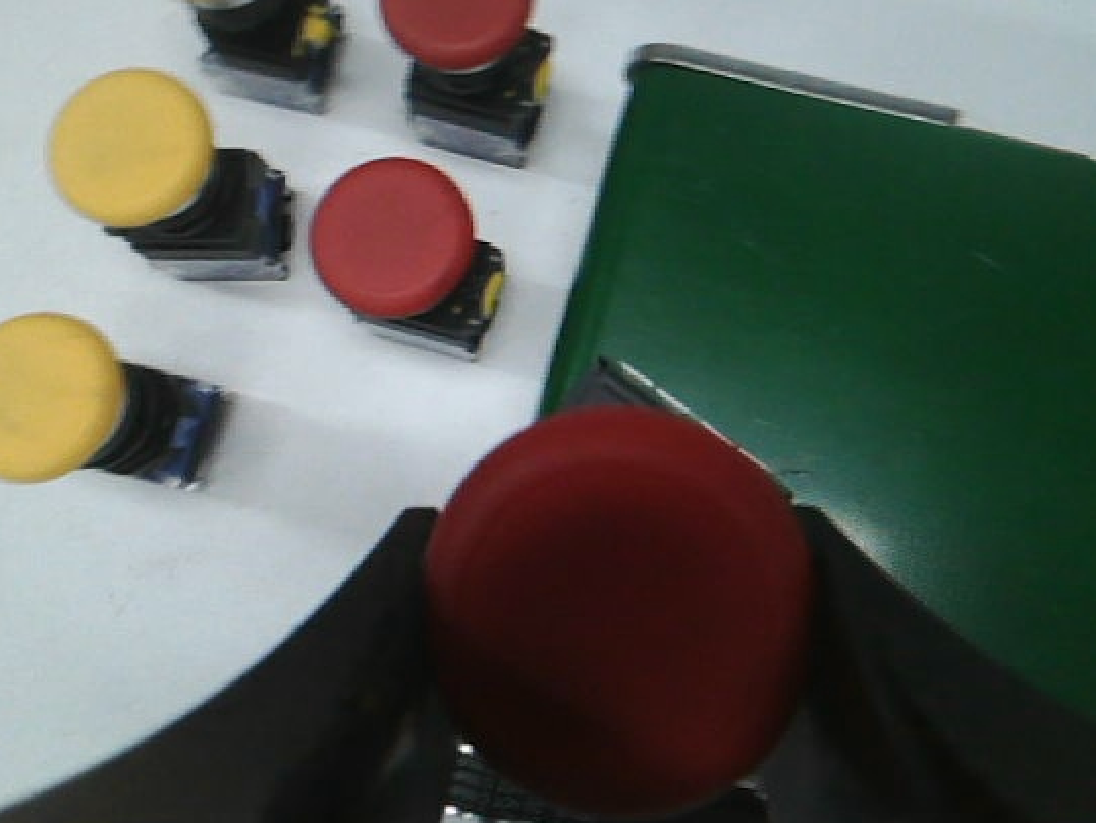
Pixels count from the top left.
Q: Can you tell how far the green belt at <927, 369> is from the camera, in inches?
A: 9.0in
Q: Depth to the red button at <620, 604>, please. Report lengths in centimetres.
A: 9.7cm
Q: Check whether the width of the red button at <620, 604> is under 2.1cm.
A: no
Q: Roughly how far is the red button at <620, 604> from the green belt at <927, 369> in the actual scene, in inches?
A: 6.0in
